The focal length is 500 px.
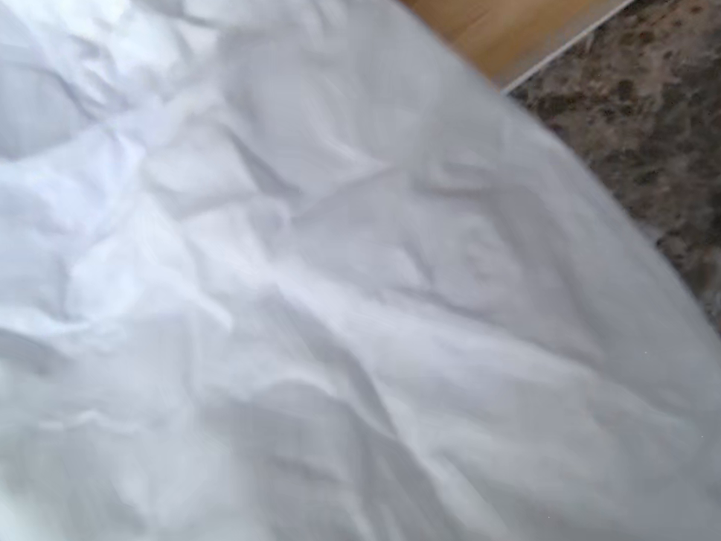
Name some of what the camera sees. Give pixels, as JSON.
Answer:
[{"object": "crumpled white tissue sheet", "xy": [292, 300]}]

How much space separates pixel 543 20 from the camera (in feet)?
0.457

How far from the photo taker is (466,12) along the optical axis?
146 millimetres

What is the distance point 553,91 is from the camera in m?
0.144

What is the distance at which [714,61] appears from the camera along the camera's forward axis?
0.130m

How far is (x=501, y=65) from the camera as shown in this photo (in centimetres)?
14.2
